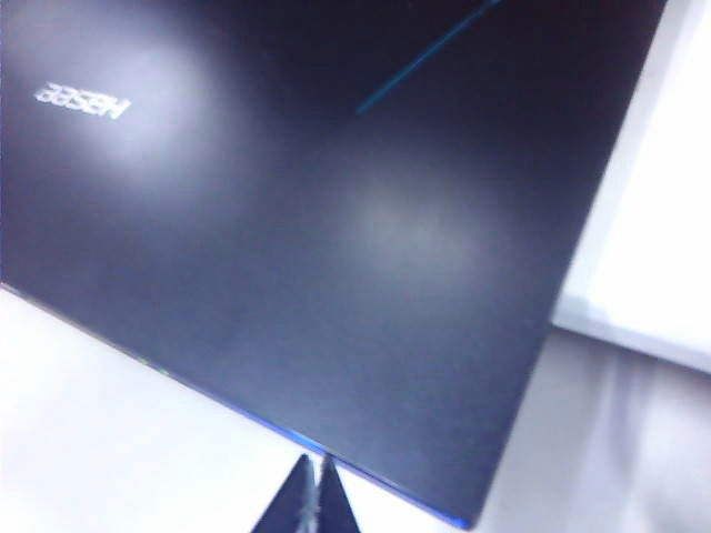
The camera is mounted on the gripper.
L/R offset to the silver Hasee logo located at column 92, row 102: left by 9.4 centimetres
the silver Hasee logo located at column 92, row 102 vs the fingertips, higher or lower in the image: higher
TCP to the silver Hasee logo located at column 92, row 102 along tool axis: 12.8 centimetres
